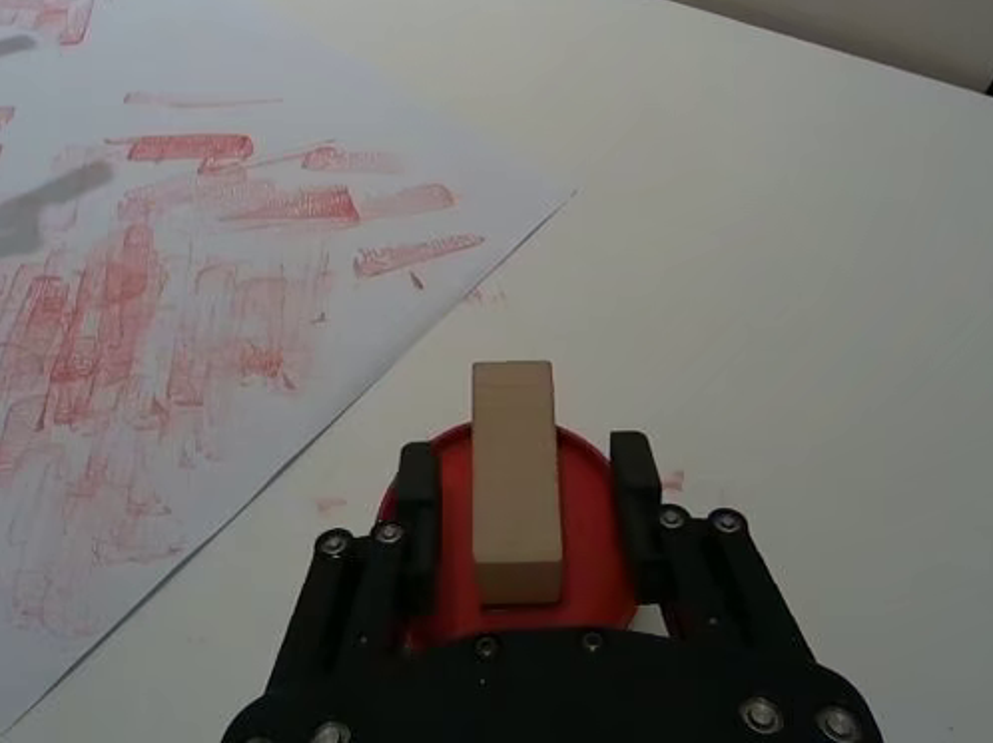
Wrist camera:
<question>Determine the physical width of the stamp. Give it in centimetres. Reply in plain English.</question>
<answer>Best guess: 1.7 centimetres.</answer>
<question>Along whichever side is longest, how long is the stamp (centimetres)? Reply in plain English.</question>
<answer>That's around 4.8 centimetres.</answer>
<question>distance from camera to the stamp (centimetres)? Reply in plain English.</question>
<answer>It's roughly 15.3 centimetres from the lens.</answer>
